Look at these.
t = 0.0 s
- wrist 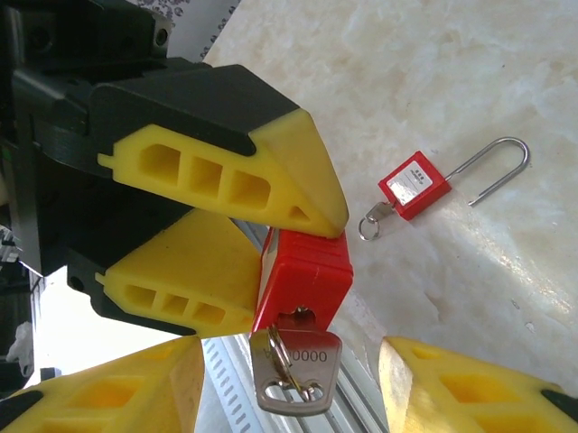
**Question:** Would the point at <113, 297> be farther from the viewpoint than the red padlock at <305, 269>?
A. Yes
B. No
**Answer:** A. Yes

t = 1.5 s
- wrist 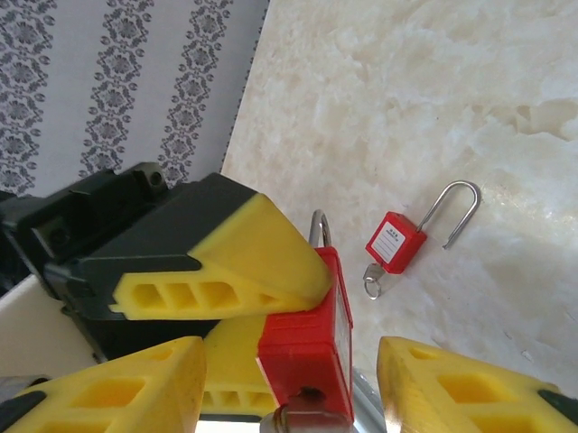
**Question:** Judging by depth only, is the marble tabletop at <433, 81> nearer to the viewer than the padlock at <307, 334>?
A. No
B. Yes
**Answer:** A. No

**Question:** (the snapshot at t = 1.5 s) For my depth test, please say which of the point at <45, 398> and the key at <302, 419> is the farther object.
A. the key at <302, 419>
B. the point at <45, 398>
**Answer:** A. the key at <302, 419>

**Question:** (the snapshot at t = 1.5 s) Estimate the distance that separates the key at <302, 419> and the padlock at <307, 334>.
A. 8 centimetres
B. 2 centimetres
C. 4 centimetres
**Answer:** B. 2 centimetres

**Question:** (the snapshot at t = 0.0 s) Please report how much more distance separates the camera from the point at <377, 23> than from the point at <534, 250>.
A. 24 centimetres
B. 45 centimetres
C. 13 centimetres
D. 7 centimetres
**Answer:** C. 13 centimetres

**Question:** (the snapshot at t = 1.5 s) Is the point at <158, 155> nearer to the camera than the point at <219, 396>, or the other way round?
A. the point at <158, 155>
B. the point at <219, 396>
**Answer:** B. the point at <219, 396>

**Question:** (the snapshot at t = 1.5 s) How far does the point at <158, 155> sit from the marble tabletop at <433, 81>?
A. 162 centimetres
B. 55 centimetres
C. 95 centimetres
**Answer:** B. 55 centimetres

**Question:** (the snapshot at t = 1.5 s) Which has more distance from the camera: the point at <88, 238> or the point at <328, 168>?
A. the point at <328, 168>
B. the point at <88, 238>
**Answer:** A. the point at <328, 168>

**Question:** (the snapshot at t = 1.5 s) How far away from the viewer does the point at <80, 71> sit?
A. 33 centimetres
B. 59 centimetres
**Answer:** B. 59 centimetres

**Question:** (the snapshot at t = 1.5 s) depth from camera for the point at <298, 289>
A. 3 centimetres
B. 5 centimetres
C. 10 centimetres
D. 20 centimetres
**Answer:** C. 10 centimetres

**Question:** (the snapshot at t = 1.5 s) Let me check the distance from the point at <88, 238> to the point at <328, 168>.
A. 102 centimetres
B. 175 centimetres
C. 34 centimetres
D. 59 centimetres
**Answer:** C. 34 centimetres

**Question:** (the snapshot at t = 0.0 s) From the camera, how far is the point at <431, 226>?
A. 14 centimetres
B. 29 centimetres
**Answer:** B. 29 centimetres

